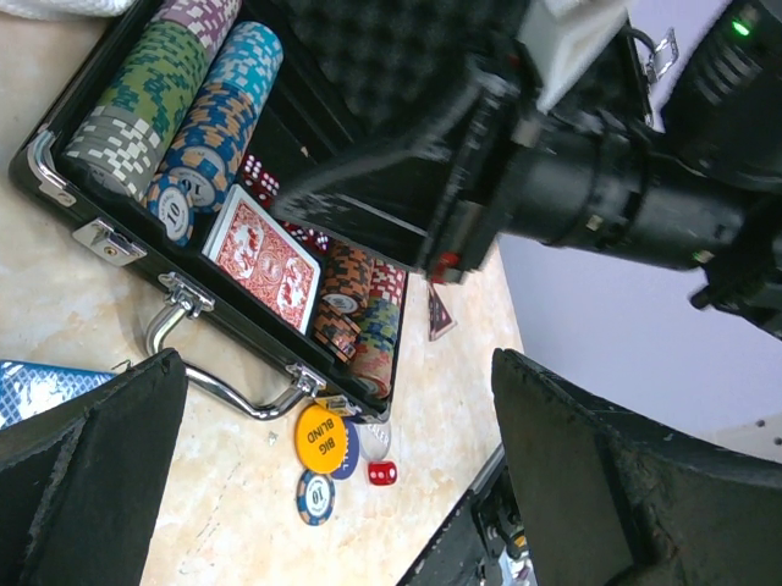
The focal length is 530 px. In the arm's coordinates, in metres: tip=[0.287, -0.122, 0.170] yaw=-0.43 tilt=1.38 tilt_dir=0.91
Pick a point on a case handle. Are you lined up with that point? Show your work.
Case handle: pixel (190, 302)
Spot straight below the gripper: (70, 419)
Gap right in the picture: about 0.034 m
Gap up in the picture: about 0.062 m
Picture right, in the arm's axes = (cos(yaw), sin(yaw)) = (cos(-0.43), sin(-0.43)) = (0.909, -0.417)
Picture up, in the arm's axes = (-sin(yaw), cos(yaw)) = (0.417, 0.909)
Move = gap right * picture right + gap up * picture up = 0.034 * (0.909, -0.417) + 0.062 * (0.417, 0.909) = (0.057, 0.042) m
Goal = tip + move = (0.287, -0.122) + (0.057, 0.042) = (0.344, -0.080) m
Distance to move = sqrt(0.057^2 + 0.042^2) = 0.071 m
Lined up (within 0.02 m)? 0.071 >= 0.02, so no
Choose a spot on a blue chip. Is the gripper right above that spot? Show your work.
Blue chip: pixel (348, 466)
Spot straight below the gripper: (70, 419)
Gap right in the picture: about 0.221 m
Gap up in the picture: about -0.004 m
Picture right, in the arm's axes = (cos(yaw), sin(yaw)) = (cos(-0.43), sin(-0.43)) = (0.909, -0.417)
Picture up, in the arm's axes = (-sin(yaw), cos(yaw)) = (0.417, 0.909)
Move = gap right * picture right + gap up * picture up = 0.221 * (0.909, -0.417) + (-0.004) * (0.417, 0.909) = (0.199, -0.096) m
Goal = tip + move = (0.287, -0.122) + (0.199, -0.096) = (0.486, -0.218) m
Distance to move = sqrt(0.199^2 + (-0.096)^2) = 0.221 m
Lined up (within 0.02 m)? 0.221 >= 0.02, so no
